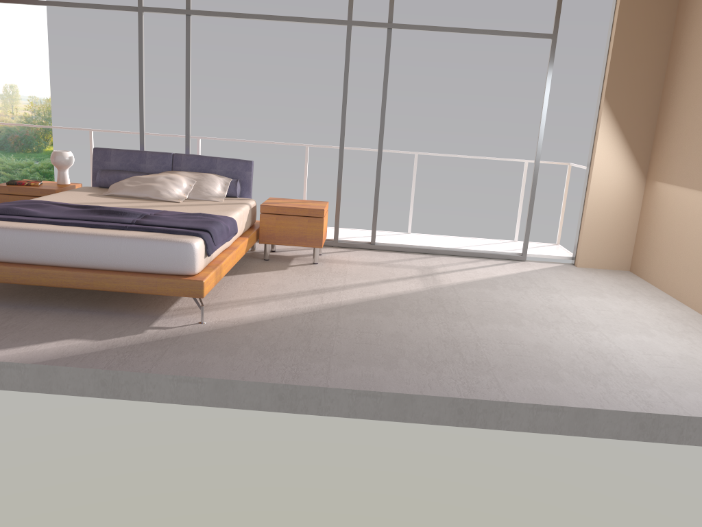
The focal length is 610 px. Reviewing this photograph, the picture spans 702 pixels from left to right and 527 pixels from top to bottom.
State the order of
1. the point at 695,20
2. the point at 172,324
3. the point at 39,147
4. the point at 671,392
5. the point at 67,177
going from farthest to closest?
the point at 39,147
the point at 67,177
the point at 695,20
the point at 172,324
the point at 671,392

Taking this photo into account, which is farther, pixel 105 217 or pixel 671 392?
pixel 105 217

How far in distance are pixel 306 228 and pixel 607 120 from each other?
336 centimetres

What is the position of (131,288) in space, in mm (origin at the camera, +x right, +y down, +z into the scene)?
(-1502, 172, 4168)

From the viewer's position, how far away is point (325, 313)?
15.1 ft

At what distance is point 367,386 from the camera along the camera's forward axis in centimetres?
341

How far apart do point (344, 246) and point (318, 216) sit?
3.46 ft

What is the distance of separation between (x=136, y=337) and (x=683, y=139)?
5.20 m

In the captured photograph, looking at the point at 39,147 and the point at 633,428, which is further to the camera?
the point at 39,147

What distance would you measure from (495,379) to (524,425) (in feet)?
1.13

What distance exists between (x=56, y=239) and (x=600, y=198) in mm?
5318

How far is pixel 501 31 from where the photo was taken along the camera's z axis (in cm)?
631

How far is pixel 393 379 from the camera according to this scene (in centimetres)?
353

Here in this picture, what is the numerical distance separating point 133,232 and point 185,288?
568 millimetres

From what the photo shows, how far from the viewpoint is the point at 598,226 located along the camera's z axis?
6.65 metres

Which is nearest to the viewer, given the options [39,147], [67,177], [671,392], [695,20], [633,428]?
[633,428]

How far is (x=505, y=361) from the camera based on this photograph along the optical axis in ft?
12.8

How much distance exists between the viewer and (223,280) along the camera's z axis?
17.4 feet

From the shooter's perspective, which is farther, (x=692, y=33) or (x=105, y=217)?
(x=692, y=33)

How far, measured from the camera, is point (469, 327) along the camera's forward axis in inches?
178

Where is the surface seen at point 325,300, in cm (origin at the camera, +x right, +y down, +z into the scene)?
(-21, 30, 493)

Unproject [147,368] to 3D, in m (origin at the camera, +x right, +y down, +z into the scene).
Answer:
(-1.15, 0.59, 3.45)

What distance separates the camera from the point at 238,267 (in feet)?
18.9
